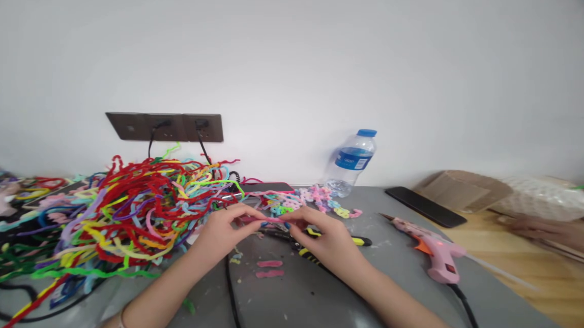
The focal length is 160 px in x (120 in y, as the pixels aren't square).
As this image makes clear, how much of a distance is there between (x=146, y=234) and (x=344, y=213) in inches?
15.41

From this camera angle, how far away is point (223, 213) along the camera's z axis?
0.212 metres

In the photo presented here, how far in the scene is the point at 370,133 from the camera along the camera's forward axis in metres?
0.379

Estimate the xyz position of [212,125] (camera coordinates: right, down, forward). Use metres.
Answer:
(-0.174, -0.116, 0.325)

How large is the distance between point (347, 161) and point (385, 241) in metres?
0.211

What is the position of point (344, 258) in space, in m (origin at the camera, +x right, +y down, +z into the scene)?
(0.061, 0.155, 0.219)

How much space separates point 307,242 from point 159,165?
1.081 feet

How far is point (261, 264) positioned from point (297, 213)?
0.134 metres

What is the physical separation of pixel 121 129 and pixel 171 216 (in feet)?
0.964

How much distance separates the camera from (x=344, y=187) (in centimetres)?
50.2

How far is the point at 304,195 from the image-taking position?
418 millimetres

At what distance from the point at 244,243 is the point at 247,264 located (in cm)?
4.1

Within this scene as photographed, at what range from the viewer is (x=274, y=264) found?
0.260 metres

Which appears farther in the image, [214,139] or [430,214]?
[430,214]

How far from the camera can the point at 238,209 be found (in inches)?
8.89

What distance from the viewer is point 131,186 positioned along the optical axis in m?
0.211

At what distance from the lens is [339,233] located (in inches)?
9.08

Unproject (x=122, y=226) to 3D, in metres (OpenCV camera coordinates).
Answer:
(-0.259, 0.131, 0.182)

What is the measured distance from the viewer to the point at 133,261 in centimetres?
19.8
